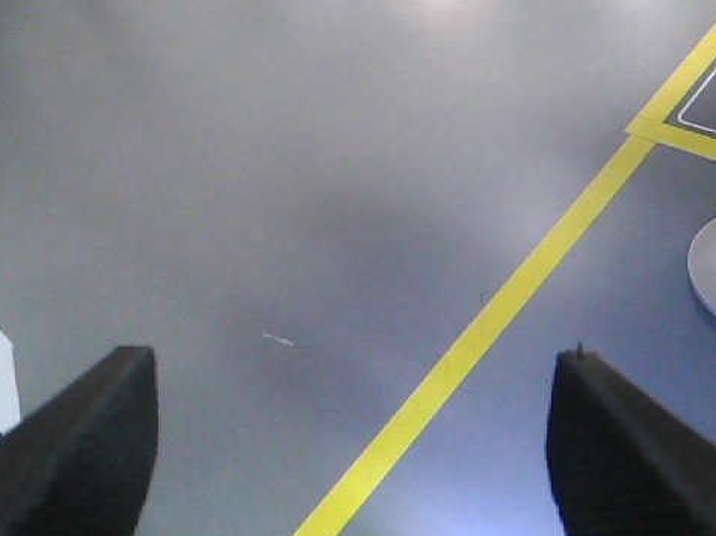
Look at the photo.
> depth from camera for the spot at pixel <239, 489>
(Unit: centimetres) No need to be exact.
123 centimetres.
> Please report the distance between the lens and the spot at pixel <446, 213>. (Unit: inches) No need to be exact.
60 inches.
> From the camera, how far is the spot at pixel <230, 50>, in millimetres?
2141 millimetres.
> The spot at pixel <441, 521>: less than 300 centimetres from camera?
Yes.
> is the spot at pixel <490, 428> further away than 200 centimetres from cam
No.
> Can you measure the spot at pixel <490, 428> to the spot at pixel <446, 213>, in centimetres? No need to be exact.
48 centimetres.
